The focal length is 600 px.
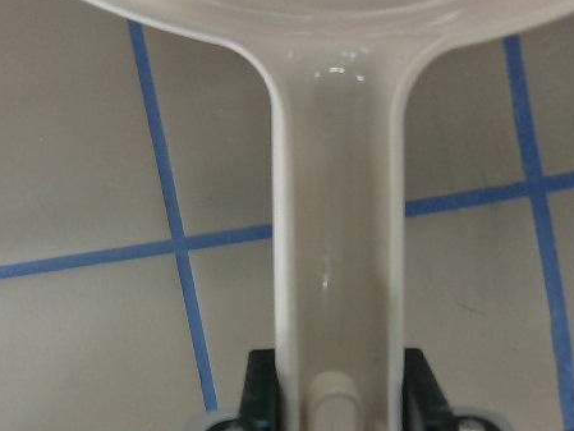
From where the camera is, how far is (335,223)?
0.14 metres

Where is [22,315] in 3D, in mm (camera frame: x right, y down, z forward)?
(-203, 77, 459)

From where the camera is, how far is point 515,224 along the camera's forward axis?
14.72 inches

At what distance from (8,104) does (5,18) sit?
6.1 centimetres

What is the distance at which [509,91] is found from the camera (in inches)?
14.53

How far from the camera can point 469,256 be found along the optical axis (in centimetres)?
38.2

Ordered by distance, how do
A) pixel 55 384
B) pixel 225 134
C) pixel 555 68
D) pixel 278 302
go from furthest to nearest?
pixel 55 384 > pixel 225 134 > pixel 555 68 > pixel 278 302

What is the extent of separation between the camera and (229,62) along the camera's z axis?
40.6 centimetres

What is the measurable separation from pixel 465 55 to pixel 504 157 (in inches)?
2.67

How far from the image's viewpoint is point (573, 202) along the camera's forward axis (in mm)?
365

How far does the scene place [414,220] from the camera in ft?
1.27

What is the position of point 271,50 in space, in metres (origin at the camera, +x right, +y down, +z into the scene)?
(-0.004, -0.040, 0.145)

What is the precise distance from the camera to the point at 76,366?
1.484 ft

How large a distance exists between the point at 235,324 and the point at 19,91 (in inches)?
9.18

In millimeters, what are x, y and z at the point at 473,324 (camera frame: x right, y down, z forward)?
(121, 71, 384)

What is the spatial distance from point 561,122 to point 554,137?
10mm

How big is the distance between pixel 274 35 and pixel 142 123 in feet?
0.96

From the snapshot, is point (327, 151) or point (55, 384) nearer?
point (327, 151)

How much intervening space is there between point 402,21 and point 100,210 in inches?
12.66

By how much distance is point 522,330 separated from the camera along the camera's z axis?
37.8cm

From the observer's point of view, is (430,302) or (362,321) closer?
(362,321)

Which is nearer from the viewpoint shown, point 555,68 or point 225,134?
point 555,68

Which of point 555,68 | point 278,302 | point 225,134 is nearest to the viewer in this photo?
point 278,302
